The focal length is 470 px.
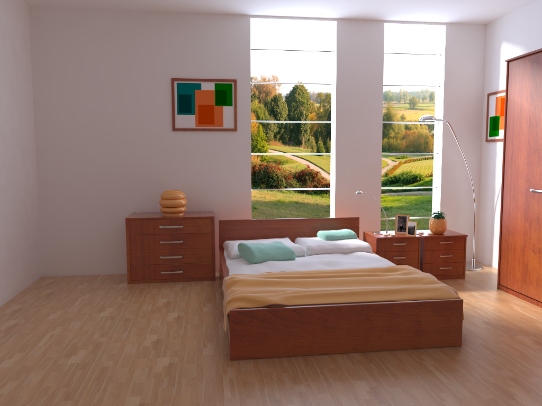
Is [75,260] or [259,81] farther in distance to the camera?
[259,81]

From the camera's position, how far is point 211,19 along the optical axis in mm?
4650

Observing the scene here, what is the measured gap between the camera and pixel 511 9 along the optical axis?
14.9 feet

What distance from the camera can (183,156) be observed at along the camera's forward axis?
4.73 m

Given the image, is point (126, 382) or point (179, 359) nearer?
point (126, 382)

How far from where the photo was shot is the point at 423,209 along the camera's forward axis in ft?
22.9

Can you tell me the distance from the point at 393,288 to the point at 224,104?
2.65 meters

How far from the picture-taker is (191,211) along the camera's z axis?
4795 mm

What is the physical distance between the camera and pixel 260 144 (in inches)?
272

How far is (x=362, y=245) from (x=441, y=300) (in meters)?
1.42

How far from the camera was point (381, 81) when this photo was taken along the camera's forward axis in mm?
4947

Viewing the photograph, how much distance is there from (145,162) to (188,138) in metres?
0.49

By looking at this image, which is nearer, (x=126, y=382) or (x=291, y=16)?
(x=126, y=382)

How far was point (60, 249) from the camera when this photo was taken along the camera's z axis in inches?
183

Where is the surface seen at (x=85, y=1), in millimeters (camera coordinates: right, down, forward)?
(-1689, -1838, 4273)

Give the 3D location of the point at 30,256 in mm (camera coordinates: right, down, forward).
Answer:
(-2233, 495, 4367)

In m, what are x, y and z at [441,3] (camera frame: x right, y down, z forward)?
(1.58, -1.86, 4.36)

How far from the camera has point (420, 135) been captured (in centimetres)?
689

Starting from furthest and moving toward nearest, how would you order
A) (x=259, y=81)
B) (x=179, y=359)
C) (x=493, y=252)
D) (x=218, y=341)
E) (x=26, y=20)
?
(x=259, y=81), (x=493, y=252), (x=26, y=20), (x=218, y=341), (x=179, y=359)

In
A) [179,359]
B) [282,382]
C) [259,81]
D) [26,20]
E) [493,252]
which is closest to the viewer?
[282,382]

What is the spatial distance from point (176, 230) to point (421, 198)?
160 inches

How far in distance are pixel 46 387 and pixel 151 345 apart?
2.19 ft

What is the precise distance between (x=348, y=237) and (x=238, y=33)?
229 cm
